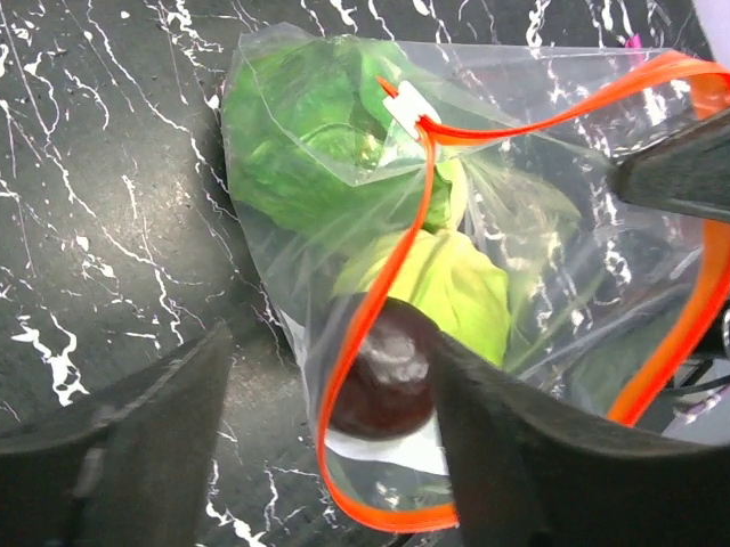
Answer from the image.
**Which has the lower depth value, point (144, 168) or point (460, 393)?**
Of point (144, 168) and point (460, 393), nearest the camera position is point (460, 393).

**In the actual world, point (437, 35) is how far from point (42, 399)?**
The vector from point (437, 35) to point (42, 399) has a length of 391 millimeters.

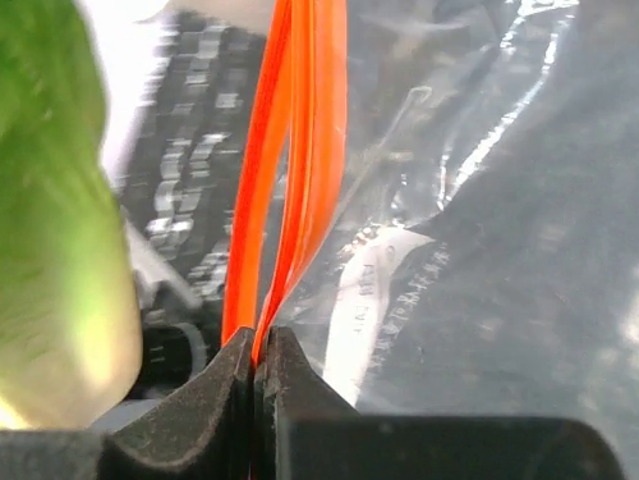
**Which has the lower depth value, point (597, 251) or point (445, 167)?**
Of point (597, 251) and point (445, 167), nearest the camera position is point (597, 251).

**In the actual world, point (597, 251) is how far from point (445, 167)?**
The vector from point (597, 251) to point (445, 167) has a length of 114 millimeters.

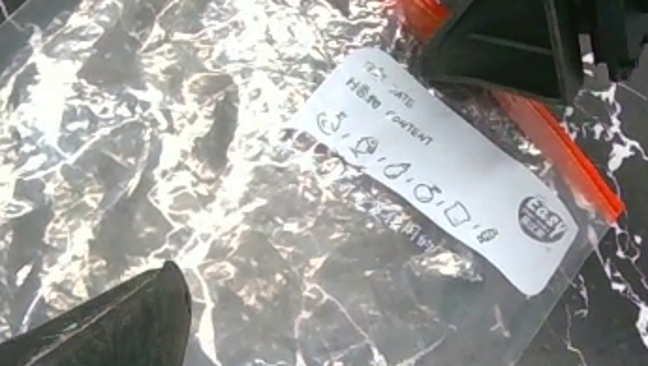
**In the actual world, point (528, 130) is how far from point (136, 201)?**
The vector from point (528, 130) to point (136, 201) has a length of 187 millimeters.

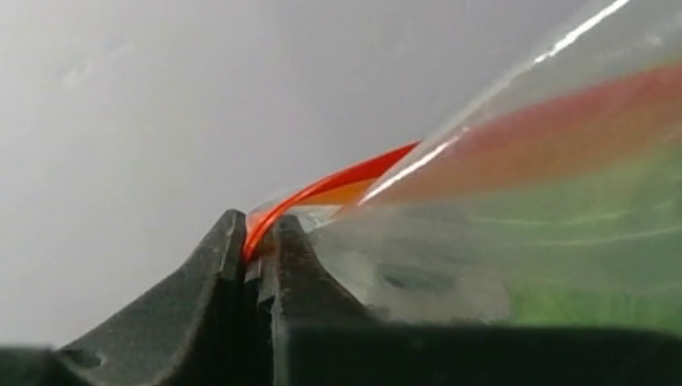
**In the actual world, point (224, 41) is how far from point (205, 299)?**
The vector from point (224, 41) to point (205, 299) has a length of 653 millimeters.

